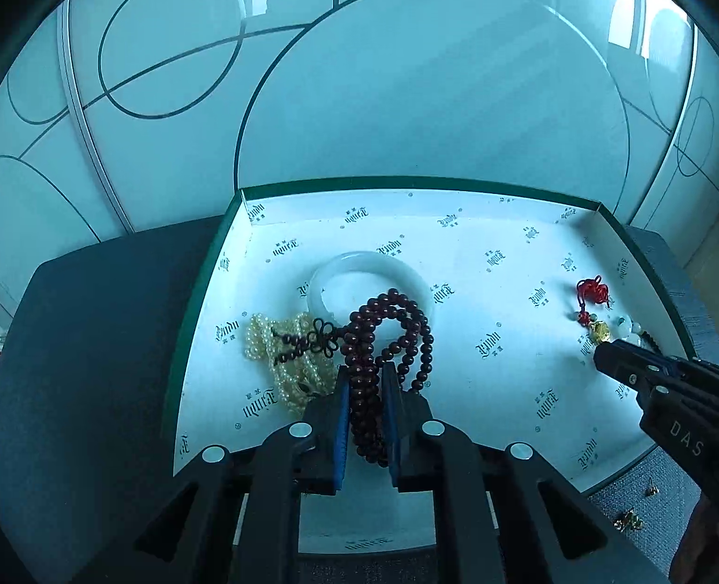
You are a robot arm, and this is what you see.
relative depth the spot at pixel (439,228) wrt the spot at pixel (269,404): 8.1 centimeters.
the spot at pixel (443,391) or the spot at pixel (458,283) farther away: The spot at pixel (458,283).
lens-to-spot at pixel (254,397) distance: 12.8 centimeters.
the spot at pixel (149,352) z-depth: 14.1 centimeters.
